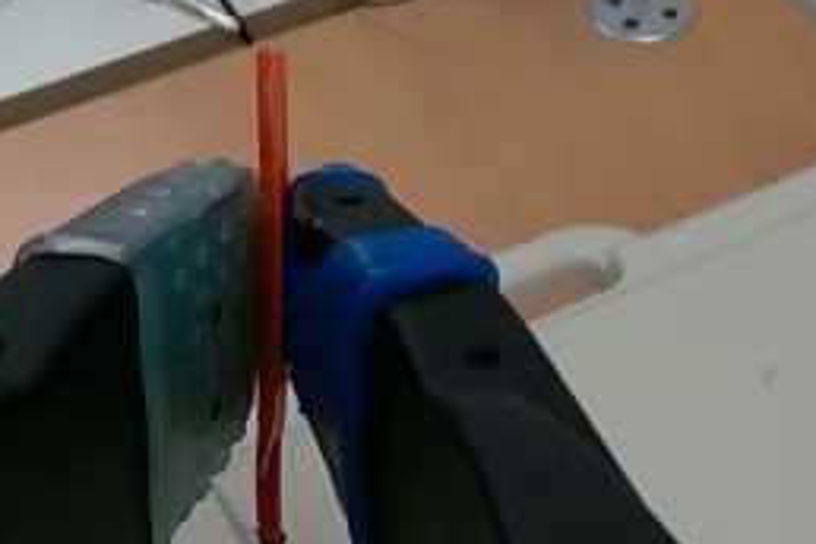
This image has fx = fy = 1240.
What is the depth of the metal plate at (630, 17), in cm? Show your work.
Actual size ≈ 7.5 cm
Edge pixels: (589, 12), (694, 12)
Size in the image = 694 - 589 = 105 px
Depth = focal length × actual size / size in the image = 1240 × 7.5 / 105 = 88.6 cm
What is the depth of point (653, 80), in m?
0.853
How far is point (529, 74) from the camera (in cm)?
87.2
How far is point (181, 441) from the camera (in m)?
0.113
